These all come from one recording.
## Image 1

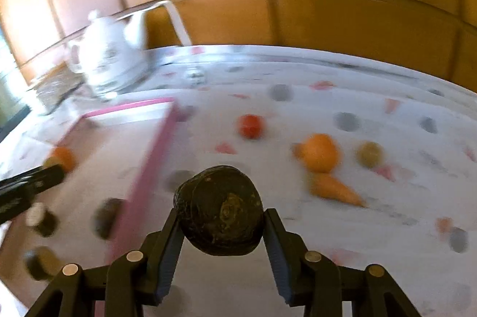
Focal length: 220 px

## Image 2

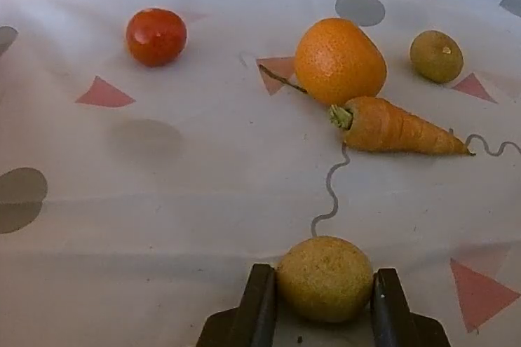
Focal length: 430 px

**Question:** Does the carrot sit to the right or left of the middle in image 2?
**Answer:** Right

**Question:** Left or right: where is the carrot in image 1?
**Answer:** Right

